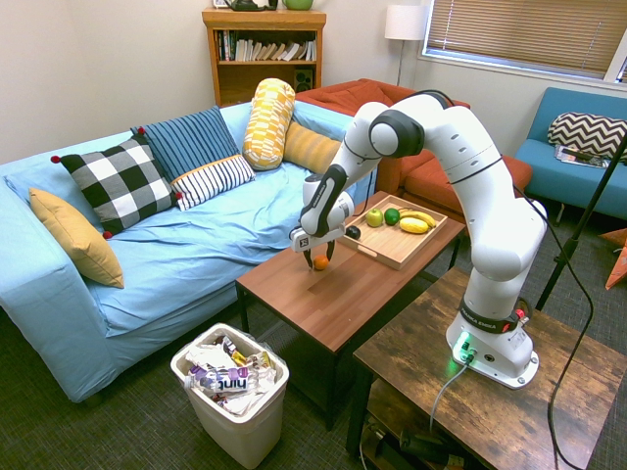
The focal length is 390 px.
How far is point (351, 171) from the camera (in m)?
0.988
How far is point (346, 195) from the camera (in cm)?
116.4
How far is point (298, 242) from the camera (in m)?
1.275
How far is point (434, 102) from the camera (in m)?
0.841
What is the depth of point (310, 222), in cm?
110.7
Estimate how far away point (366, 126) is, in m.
0.916
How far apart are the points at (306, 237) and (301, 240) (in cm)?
2.0
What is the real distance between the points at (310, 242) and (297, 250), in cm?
5.0
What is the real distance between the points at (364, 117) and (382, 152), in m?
0.099
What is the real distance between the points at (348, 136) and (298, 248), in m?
0.442
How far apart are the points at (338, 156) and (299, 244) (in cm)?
38.0
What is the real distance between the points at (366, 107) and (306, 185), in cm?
34.1
